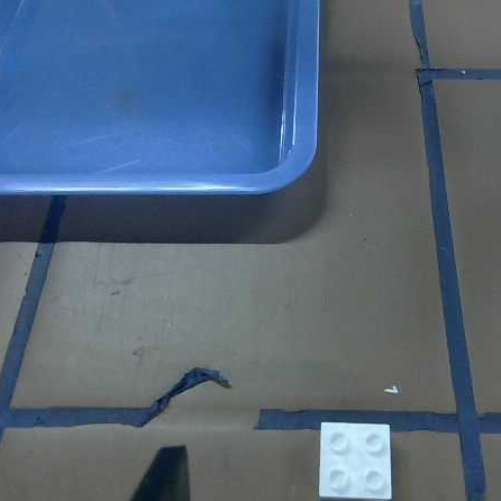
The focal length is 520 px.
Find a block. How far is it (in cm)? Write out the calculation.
Location: (354, 472)
Endpoints: (355, 499), (357, 424)
Apparent span = √((357 - 355)² + (499 - 424)²) = 75 px
Real span ≈ 3.2 cm
Distance from the camera = focal length · real span / apparent span = 520 · 3.2 / 75 = 22.2 cm
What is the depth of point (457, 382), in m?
0.27
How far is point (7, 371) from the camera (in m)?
0.28
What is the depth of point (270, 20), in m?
0.40
